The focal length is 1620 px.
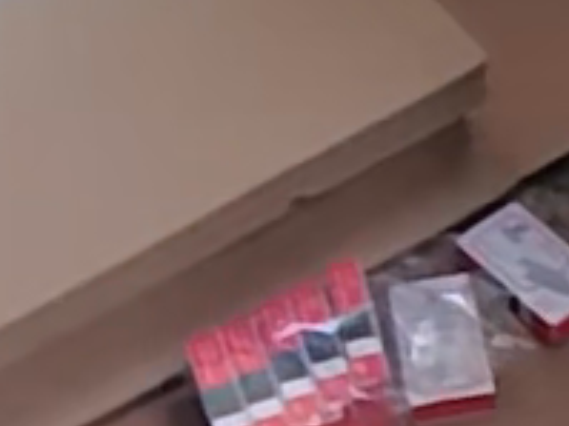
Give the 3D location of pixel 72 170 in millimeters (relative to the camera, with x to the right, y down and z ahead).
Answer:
(-91, -18, 716)

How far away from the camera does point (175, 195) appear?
0.701 m

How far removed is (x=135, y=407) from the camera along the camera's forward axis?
70.9 cm

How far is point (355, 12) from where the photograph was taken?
728 mm

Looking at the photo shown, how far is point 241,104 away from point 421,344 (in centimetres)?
13.3

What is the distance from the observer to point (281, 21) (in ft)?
2.407

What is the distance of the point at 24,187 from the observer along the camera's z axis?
2.340 ft

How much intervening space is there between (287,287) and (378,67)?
105mm

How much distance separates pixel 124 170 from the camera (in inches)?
28.02

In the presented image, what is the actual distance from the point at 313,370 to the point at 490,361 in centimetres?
7.4

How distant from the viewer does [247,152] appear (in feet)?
2.313

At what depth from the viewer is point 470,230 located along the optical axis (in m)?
0.737

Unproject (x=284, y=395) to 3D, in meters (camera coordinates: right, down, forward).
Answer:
(0.000, 0.075, 0.664)

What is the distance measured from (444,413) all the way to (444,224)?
104 millimetres

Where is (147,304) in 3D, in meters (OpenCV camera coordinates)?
(-0.058, 0.039, 0.696)

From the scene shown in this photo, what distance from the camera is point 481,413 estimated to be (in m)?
0.681
